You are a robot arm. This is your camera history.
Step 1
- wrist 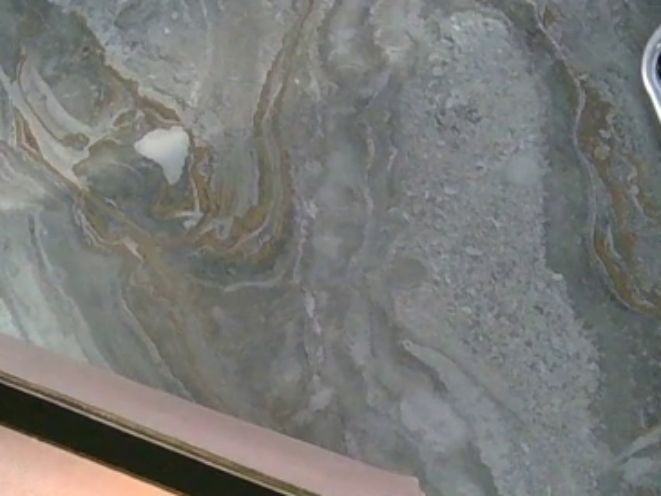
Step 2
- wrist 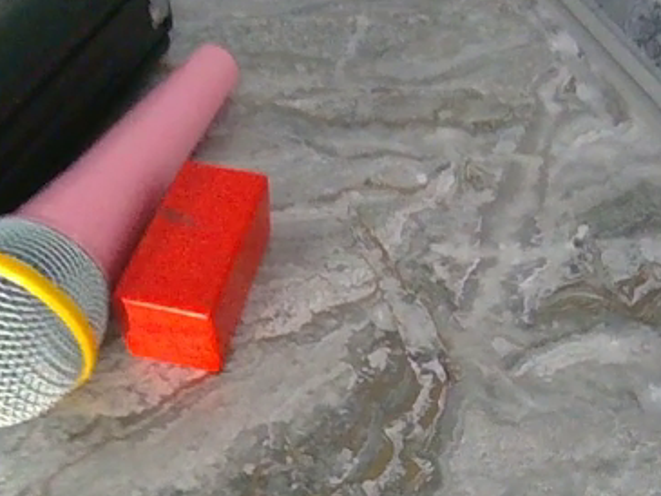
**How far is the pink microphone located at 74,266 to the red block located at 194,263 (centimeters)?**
3.3cm

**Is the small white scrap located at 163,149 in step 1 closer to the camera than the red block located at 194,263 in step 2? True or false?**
false

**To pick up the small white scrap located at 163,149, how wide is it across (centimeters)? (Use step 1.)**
1.9cm

